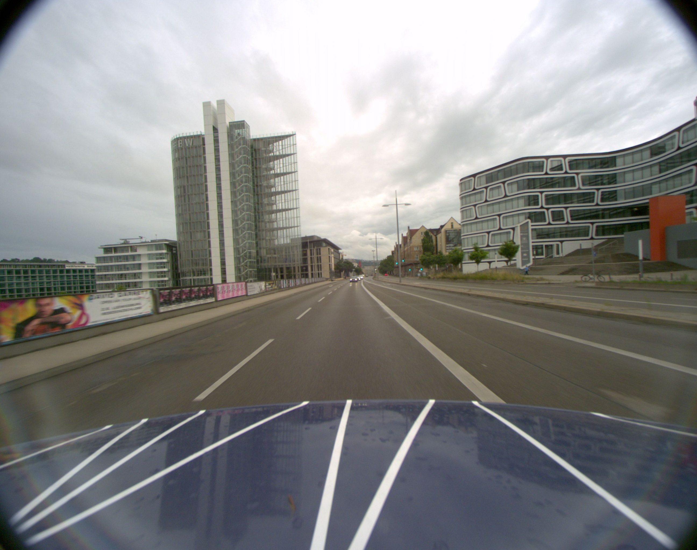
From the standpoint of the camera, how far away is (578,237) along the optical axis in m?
51.7

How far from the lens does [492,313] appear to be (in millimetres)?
9166

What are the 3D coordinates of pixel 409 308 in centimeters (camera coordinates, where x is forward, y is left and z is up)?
(1125, -274, -140)

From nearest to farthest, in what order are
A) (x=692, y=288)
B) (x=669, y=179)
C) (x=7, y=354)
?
(x=7, y=354), (x=692, y=288), (x=669, y=179)

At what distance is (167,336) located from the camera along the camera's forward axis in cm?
693

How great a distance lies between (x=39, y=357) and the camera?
17.4ft

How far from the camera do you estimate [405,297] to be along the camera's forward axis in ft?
51.9

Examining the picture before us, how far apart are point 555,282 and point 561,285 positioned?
4005 mm

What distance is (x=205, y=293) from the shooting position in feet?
38.0

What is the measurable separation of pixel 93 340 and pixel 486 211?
66733 mm

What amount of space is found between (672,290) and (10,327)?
27599 mm

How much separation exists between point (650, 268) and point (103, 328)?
157 feet

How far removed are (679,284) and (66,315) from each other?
2784cm

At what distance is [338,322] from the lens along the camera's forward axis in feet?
28.9

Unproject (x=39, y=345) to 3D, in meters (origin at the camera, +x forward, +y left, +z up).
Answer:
(5.39, 6.83, -1.49)

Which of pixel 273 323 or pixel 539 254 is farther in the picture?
pixel 539 254

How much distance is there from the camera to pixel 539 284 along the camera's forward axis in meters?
24.6

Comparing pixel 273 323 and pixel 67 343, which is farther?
pixel 273 323

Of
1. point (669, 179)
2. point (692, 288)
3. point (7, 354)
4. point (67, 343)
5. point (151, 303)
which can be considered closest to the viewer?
point (7, 354)

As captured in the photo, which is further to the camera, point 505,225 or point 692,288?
point 505,225

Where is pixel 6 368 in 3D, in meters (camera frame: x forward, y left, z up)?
(4.72, 6.62, -1.74)

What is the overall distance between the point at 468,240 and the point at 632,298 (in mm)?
53192

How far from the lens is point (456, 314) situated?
9312mm
